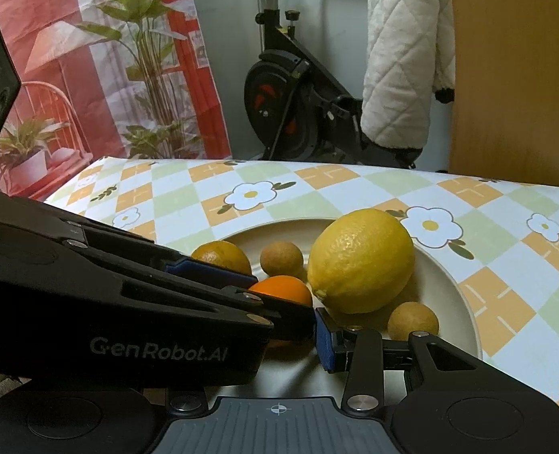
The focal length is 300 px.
How far from the spot at pixel (260, 127) is the spot at pixel (129, 93)?
A. 105.2 cm B. 65.7 cm
B.
In this photo, does the spot at pixel (472, 334) lie less than 18 cm from the point the shot was taken from?
A. Yes B. No
A.
Relative to the camera, is the spot at pixel (276, 372) nearer than the spot at pixel (426, 165)?
A. Yes B. No
A.
Please determine how far apart the spot at pixel (260, 100) and the spot at pixel (276, 372) are.
A. 212.9 cm B. 126.3 cm
B.
How far do you reckon the spot at pixel (311, 94) is from the spot at pixel (472, 334)?
A. 49.4 cm B. 20.4 cm C. 76.9 cm D. 31.7 cm
C.
